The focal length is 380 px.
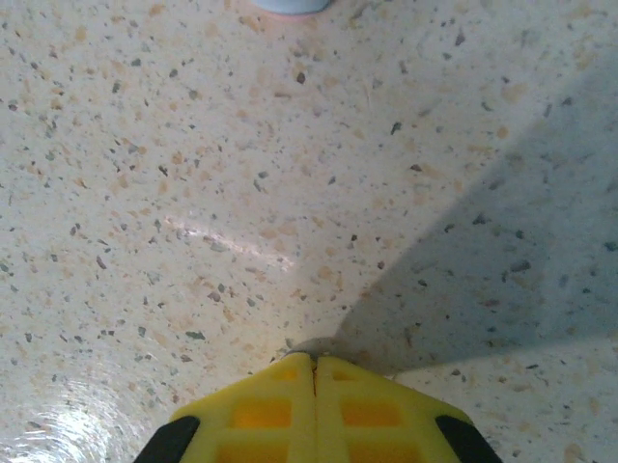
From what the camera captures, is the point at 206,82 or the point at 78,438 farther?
the point at 78,438

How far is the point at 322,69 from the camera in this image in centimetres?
7.6

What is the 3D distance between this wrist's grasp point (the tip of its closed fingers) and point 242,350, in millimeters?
22

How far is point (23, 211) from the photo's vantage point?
10.9 cm

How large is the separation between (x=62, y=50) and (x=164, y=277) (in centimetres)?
6.1

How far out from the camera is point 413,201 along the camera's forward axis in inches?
3.08

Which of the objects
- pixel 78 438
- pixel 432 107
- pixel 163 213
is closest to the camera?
pixel 432 107

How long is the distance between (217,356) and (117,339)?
34 millimetres

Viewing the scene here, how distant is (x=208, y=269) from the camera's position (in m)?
0.097

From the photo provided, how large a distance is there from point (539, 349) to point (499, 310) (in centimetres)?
1.2

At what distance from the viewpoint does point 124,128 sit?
9.2 centimetres

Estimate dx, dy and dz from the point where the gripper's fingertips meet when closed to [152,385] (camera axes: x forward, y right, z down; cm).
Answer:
(2.2, -5.0, 1.1)

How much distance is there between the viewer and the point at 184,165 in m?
0.091

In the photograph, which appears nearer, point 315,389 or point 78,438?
point 315,389

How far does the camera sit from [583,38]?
0.063 meters

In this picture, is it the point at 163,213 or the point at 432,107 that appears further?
the point at 163,213

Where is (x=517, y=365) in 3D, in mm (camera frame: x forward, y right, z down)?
(82, 45, 28)

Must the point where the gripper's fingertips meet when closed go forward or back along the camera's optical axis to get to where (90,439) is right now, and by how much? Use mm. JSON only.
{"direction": "forward", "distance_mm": 37}

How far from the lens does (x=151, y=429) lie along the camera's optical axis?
0.395 ft

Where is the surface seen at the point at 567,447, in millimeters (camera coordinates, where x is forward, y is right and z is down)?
(84, 58, 48)

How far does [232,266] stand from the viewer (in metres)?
0.095

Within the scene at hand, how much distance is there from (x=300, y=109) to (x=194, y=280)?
0.169 ft

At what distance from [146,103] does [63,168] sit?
0.108 ft

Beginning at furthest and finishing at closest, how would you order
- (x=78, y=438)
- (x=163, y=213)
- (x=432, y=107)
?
(x=78, y=438) > (x=163, y=213) > (x=432, y=107)

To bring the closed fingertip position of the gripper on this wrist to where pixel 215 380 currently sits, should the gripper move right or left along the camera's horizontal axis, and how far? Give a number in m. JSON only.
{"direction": "left", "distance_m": 0.028}

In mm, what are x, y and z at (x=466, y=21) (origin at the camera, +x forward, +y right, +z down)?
(67, 28, -38)
